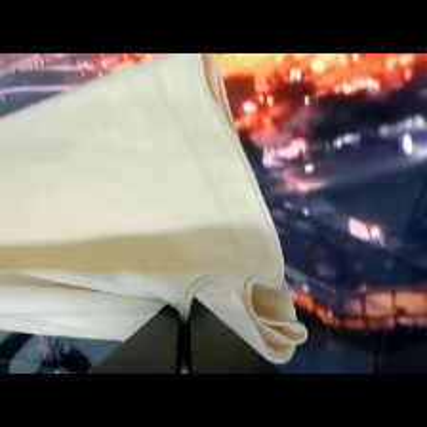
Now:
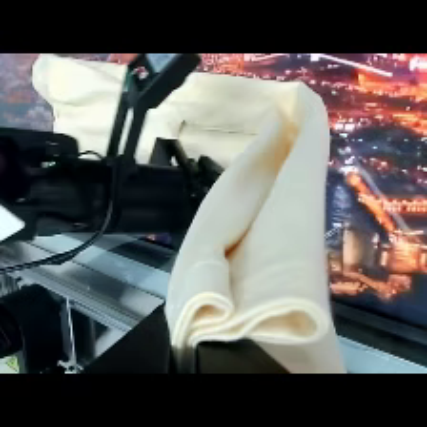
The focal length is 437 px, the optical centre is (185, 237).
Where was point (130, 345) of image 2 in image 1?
on the gripper
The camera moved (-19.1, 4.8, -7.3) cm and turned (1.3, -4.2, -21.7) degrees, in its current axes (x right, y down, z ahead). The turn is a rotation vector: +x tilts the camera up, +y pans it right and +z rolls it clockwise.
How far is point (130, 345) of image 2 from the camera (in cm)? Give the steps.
In image 1: it moves with the camera, so can't triangulate
Depth ≈ 14.0 cm
